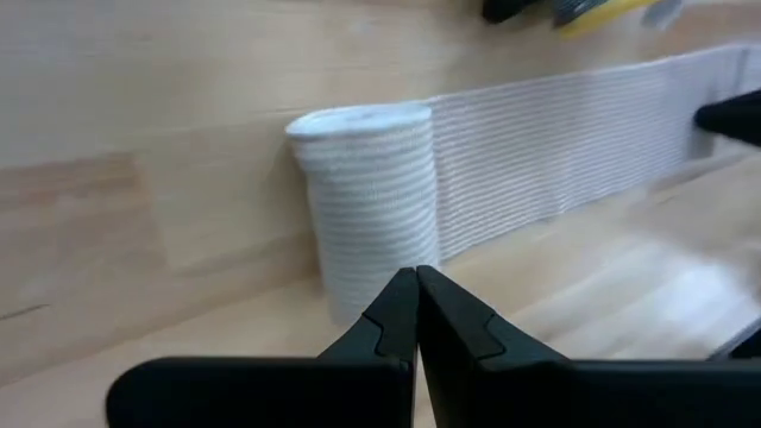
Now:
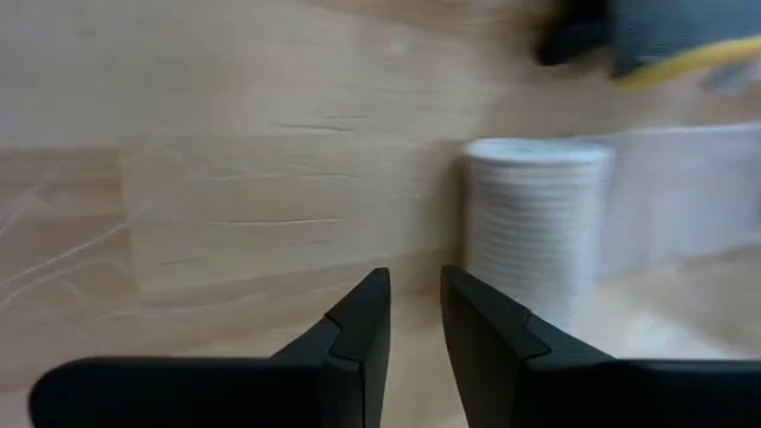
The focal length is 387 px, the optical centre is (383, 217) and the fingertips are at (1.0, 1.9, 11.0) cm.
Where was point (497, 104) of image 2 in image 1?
[454, 64]
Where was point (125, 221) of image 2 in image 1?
[148, 211]
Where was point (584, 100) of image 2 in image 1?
[535, 49]
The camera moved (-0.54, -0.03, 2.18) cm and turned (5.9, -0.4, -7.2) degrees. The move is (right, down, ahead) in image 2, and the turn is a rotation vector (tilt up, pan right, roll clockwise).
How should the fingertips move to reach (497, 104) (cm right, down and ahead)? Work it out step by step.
Match in image 1: (454, 64)
Lens distortion: small
Without the rotation = (454, 64) rotated by (-5.9, 0.4, 7.2) degrees = (470, 118)
Shift in x = 470 - 497 = -27 px
Pixels from centre = 470 - 383 = 87 px
Depth = (focal length * move right - pixels from centre * move ahead) / shift = (387 * (-0.54) - 87 * 2.18) / (-27) = (-208.98 - 189.66) / (-27) = -398.64 / (-27) = 14.8 cm
Right of the camera = (x - centre x) * depth / focal length = (497 - 383) * 14.8 / 387 = 4.4 cm
Down from the camera = (y - centre y) * depth / focal length = (104 - 217) * 14.8 / 387 = -4.3 cm
From the fingertips = (right, down, depth) - fingertips = (4.4, -4.3, 14.8) - (1.0, 1.9, 11.0) = (3.4, -6.2, 3.8) cm
Between the fingers? no
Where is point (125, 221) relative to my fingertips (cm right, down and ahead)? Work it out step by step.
Match in image 1: (148, 211)
Lens distortion: small
Without the rotation = (148, 211) rotated by (-5.9, 0.4, 7.2) degrees = (152, 222)
Shift in x = 152 - 125 = 27 px
Pixels from centre = 152 - 383 = -231 px
Depth = (focal length * move right - pixels from centre * move ahead) / shift = (387 * (-0.54) - (-231) * 2.18) / 27 = (-208.98 - (-503.58)) / 27 = 294.6 / 27 = 10.9 cm
Right of the camera = (x - centre x) * depth / focal length = (125 - 383) * 10.9 / 387 = -7.3 cm
Down from the camera = (y - centre y) * depth / focal length = (221 - 217) * 10.9 / 387 = 0.1 cm
From the fingertips = (right, down, depth) - fingertips = (-7.3, 0.1, 10.9) - (1.0, 1.9, 11.0) = (-8.3, -1.8, -0.1) cm
Between the fingers? no
